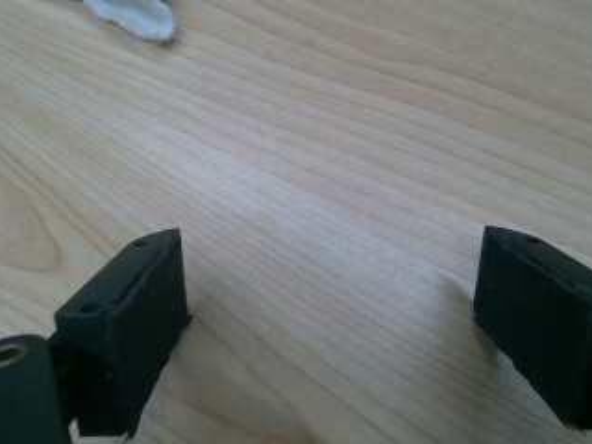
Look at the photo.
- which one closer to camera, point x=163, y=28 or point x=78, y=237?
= point x=78, y=237
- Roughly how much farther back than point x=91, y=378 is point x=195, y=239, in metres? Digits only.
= 0.053
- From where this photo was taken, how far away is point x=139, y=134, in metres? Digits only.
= 0.133
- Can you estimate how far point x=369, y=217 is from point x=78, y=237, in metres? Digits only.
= 0.084
